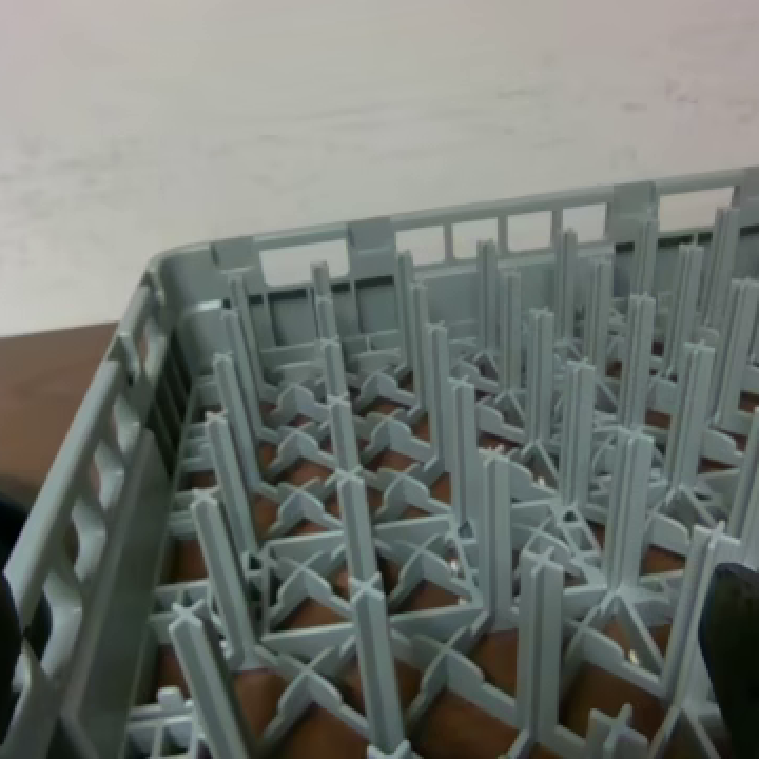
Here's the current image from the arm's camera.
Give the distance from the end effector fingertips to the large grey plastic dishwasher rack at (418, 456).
29.8 centimetres
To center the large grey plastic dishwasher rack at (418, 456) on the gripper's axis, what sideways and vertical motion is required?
right: 3.5 centimetres / down: 13.2 centimetres
